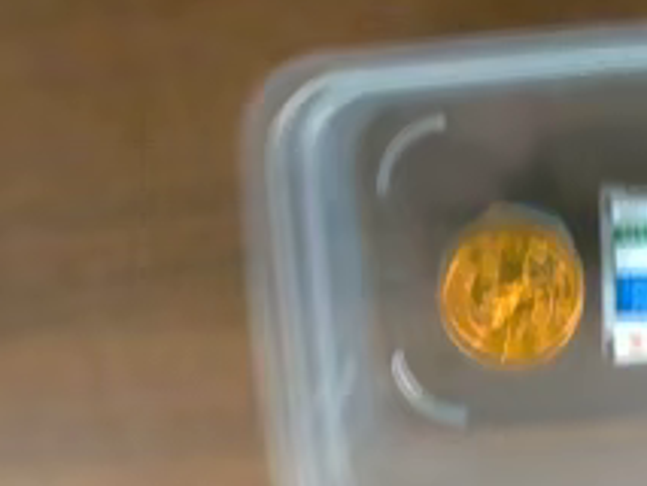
In terms of depth, which comes first from the camera: pixel (627, 326) or pixel (44, 366)? Return JSON. -> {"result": "pixel (627, 326)"}
In terms of depth, which comes first from the camera: pixel (205, 469) or pixel (308, 129)? Return JSON. -> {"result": "pixel (308, 129)"}
What's the depth of pixel (393, 326) in this frame? (Unit: metres) Return JSON. -> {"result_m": 0.342}
i need the depth for pixel (235, 129)
(Unit: metres) Return JSON. -> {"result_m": 0.345}
What's the straight distance from pixel (308, 129) over to pixel (627, 326)? (Unit: metres) Return JSON. -> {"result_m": 0.121}
